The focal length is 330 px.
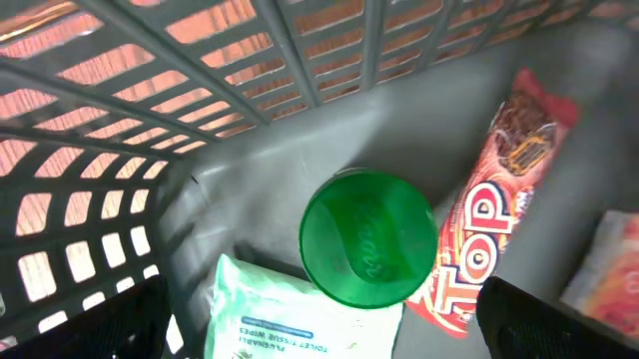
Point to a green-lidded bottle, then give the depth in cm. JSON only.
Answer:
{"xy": [368, 238], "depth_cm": 15.1}

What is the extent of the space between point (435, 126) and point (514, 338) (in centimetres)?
17.2

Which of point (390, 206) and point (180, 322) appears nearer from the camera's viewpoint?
point (390, 206)

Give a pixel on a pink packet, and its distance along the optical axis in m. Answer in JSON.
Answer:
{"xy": [611, 269], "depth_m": 0.202}

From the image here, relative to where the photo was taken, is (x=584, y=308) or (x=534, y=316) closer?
(x=534, y=316)

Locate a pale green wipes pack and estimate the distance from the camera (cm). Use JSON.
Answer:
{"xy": [290, 324], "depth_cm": 21.8}

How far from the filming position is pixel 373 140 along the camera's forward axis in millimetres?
231

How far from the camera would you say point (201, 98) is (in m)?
0.148

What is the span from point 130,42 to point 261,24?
3.9 cm

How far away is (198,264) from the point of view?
9.59 inches

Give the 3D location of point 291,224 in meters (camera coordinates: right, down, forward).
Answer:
(-0.022, 0.033, 0.238)

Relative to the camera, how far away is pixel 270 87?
161 millimetres

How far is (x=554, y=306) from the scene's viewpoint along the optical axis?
8.87 inches

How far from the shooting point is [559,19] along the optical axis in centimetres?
20.4

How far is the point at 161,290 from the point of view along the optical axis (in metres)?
0.092

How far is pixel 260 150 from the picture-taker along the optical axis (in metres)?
0.235

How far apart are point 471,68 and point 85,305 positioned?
0.902 feet

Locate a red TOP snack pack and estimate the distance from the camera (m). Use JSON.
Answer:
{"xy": [489, 219], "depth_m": 0.210}

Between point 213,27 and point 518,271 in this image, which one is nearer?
point 213,27

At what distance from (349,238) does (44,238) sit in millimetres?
149

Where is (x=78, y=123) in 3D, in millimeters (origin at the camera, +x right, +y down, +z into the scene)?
(-98, -23, 129)
